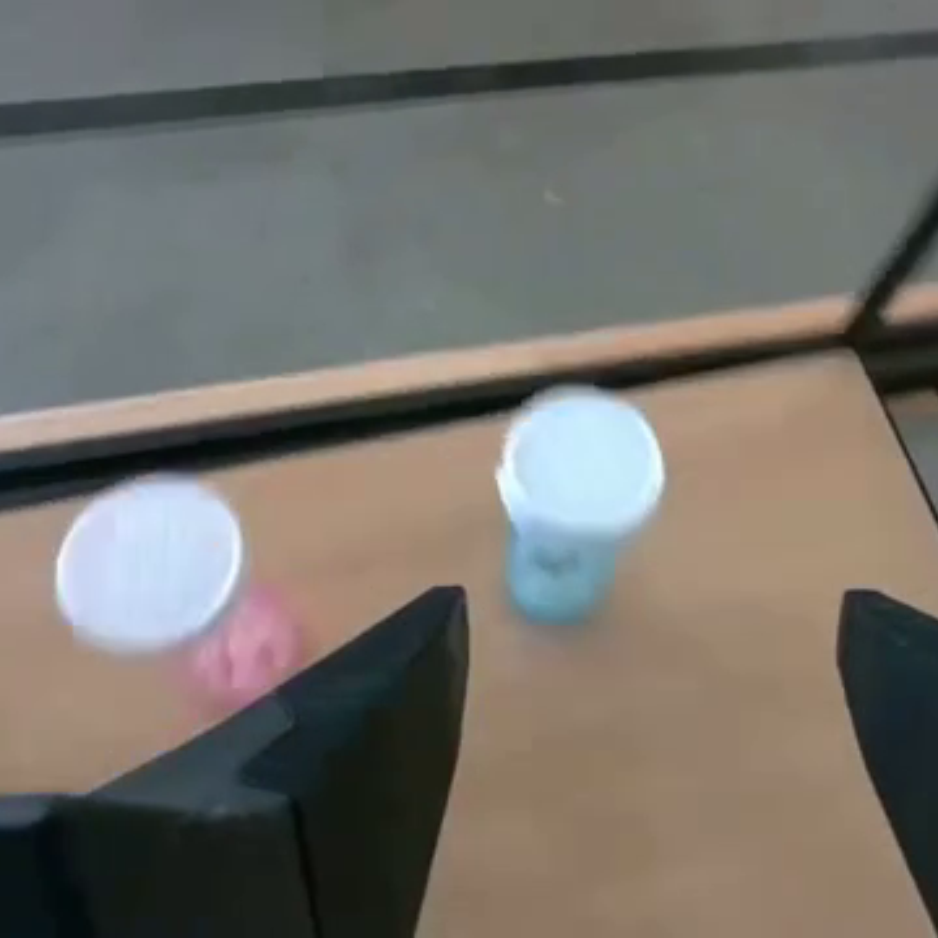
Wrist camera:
Q: If the box drawn around the blue bottle at (574, 509) is expanded until it covers the pink bottle at (168, 587) too, which vertical edge of the box stays where it was, the left or right one?
A: Right
Q: Suppose the pink bottle at (168, 587) gets packed so it sits right over the blue bottle at (574, 509). In the photo, does the pink bottle at (168, 587) move right or left?
A: Right
